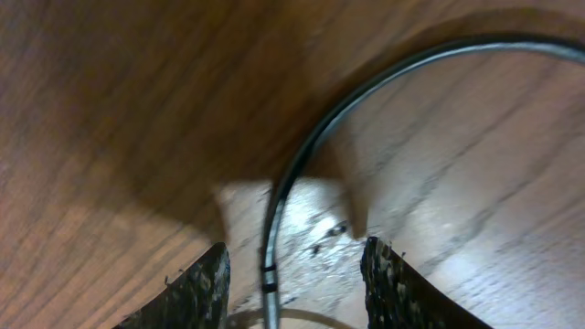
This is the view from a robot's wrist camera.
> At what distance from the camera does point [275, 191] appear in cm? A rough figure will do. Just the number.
10
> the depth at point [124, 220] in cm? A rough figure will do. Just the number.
10
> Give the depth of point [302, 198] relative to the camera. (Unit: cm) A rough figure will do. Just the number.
10
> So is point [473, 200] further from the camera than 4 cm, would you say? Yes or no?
Yes
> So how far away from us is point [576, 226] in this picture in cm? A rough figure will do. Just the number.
11
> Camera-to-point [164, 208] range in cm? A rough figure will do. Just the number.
10
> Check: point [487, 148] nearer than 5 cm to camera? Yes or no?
No
